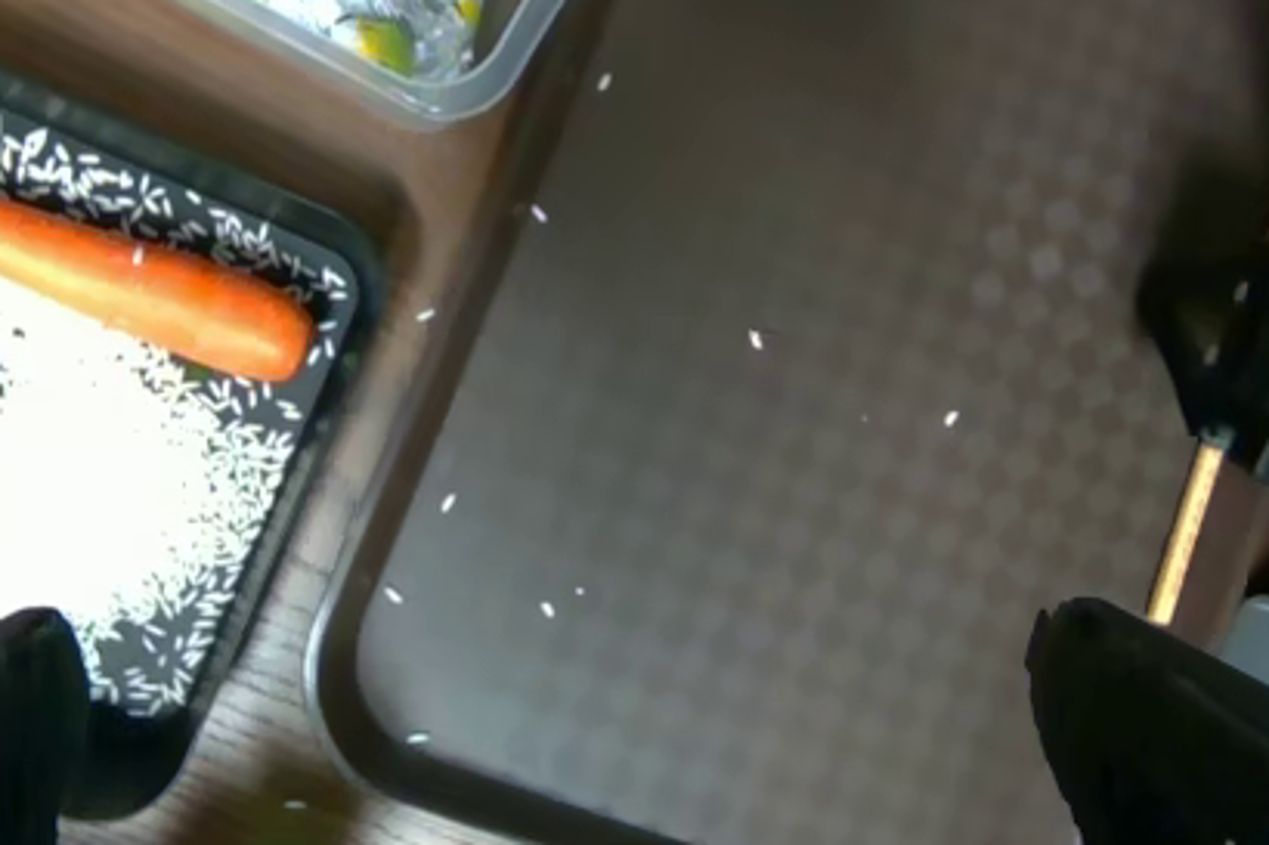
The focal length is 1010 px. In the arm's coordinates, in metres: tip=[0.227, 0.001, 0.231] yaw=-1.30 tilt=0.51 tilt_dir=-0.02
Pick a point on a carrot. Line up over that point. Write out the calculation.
Carrot: pixel (193, 304)
Where the gripper would land: (444, 422)
Offset right in the image ~ -0.076 m
Offset up in the image ~ 0.038 m
Image right, in the arm's axes = (cos(yaw), sin(yaw)) = (cos(-1.30), sin(-1.30)) = (0.267, -0.964)
Image up, in the arm's axes = (-sin(yaw), cos(yaw)) = (0.964, 0.267)
Move = offset right * image right + offset up * image up = -0.076 * (0.267, -0.964) + 0.038 * (0.964, 0.267) = (0.016, 0.083) m
Target = tip + move = (0.227, 0.001) + (0.016, 0.083) = (0.243, 0.084) m
Length of the move = sqrt(0.016**2 + 0.083**2) = 0.085 m
Lined up before the move (within 0.02 m)? 0.085 >= 0.02, so no
